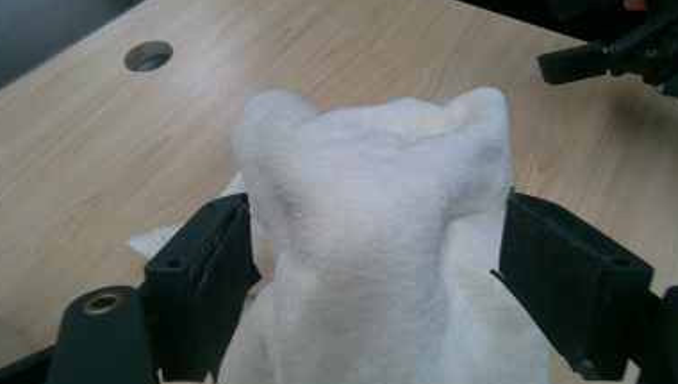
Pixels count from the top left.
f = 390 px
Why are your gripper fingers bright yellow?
They aren't yellow; they're black.
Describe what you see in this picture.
A crumpled white cloth sits between your black gripper fingers above a light wood-grain table with a hole in it, and part of another dark mechanical device shows at the upper right.
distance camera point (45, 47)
roughly 1.395 m
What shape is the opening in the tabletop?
Round
